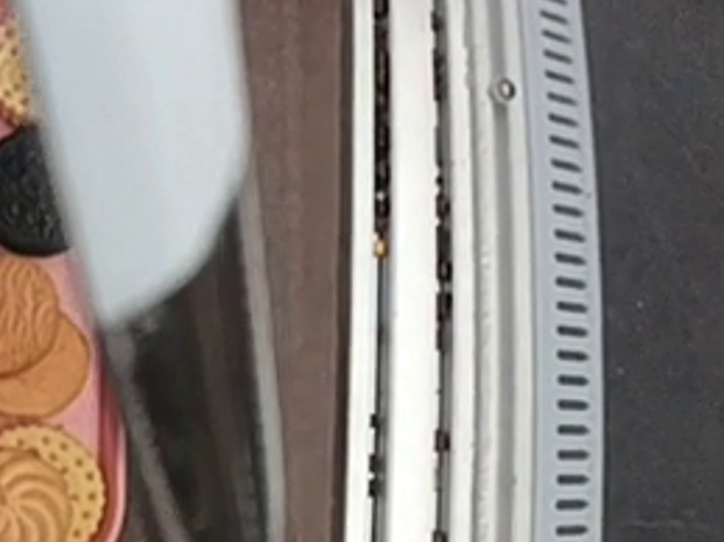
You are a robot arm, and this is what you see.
How far back from the lens is the point at 431,356? In inches, please. Reply in plain English.
Looks like 15.3 inches.

Of the point at 515,507 and the point at 697,202, which sits deeper in the scene? Reply in plain English.
The point at 697,202 is the farther one.

Give me the difference in range between the point at 689,26 and the point at 308,65, the first being farther. In inches, please. Reply in plain English.
by 4.3 inches

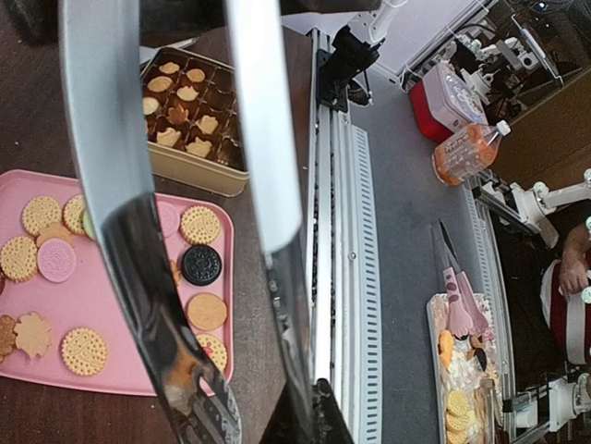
How far back from the lens is the point at 320,58? In inches, please. Reply in plain English.
Looks like 24.9 inches.

Of the point at 229,361 and the point at 458,176, which sits deeper in the scene? Reply in plain English.
The point at 458,176 is the farther one.

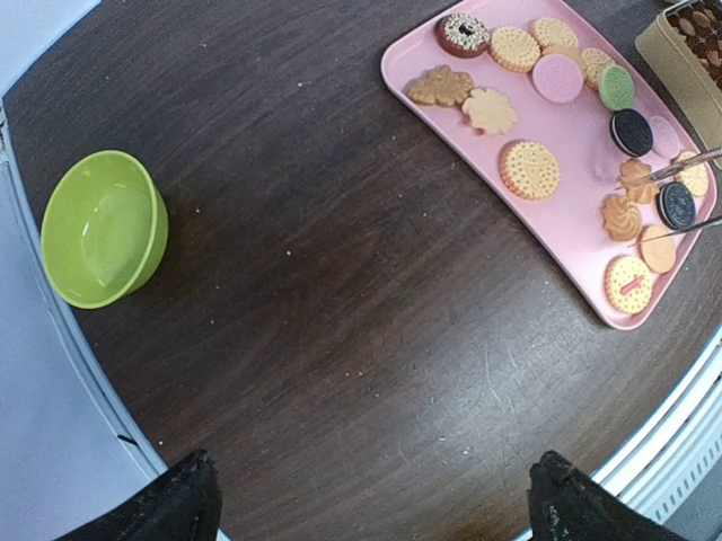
How far back from the lens is the point at 179,142? In inches, please. Reply in plain English.
Looks like 10.7 inches.

